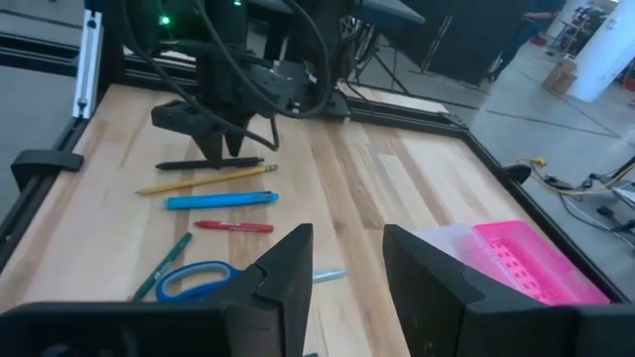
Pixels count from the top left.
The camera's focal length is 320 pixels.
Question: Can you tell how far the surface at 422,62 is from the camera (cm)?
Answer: around 399.5 cm

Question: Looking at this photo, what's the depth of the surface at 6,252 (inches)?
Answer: around 11.1 in

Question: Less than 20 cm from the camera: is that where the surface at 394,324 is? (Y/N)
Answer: N

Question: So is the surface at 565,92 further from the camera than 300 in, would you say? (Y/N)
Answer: N

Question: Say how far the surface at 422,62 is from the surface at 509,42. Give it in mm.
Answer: around 1019 mm

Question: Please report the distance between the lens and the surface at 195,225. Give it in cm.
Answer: around 36.1 cm

